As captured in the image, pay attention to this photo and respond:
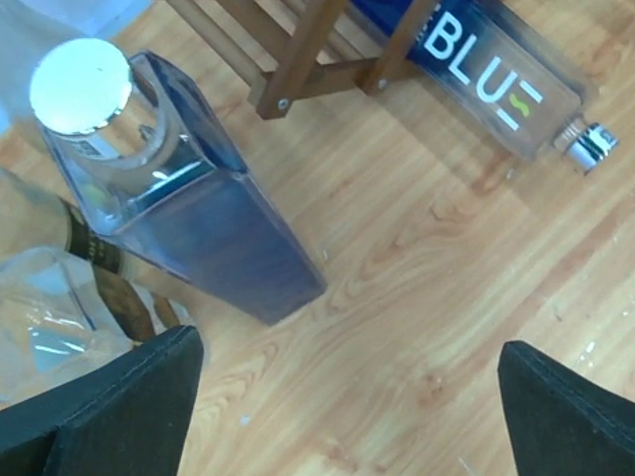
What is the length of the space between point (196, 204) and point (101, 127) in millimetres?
54

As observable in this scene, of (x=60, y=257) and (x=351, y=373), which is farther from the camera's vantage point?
(x=351, y=373)

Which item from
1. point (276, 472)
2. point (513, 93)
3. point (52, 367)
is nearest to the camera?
point (52, 367)

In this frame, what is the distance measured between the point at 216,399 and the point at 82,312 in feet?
0.62

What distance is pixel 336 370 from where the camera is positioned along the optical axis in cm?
45.7

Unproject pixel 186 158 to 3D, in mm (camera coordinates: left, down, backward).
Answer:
(47, -28, -216)

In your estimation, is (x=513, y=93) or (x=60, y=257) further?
(x=513, y=93)

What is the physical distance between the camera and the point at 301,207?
19.58 inches

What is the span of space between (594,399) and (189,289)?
0.42 metres

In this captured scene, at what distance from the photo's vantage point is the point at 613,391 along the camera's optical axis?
1.387 ft

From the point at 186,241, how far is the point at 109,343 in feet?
0.33

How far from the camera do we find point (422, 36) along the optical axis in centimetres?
42.6

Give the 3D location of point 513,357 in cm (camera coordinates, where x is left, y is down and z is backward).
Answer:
(-4.5, 2.8, -13.2)

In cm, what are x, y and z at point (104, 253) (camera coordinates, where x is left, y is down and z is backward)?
(15.9, 1.2, -44.6)

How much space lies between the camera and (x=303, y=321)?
471 mm

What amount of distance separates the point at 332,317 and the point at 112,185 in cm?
28.1

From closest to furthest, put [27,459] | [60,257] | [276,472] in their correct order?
1. [27,459]
2. [60,257]
3. [276,472]

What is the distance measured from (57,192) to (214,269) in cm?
29.2

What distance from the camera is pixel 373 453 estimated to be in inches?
17.18

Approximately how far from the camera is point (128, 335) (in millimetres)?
333

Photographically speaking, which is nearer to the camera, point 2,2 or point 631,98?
point 2,2

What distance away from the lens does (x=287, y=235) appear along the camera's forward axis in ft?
1.04

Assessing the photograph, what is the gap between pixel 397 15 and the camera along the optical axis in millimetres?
432
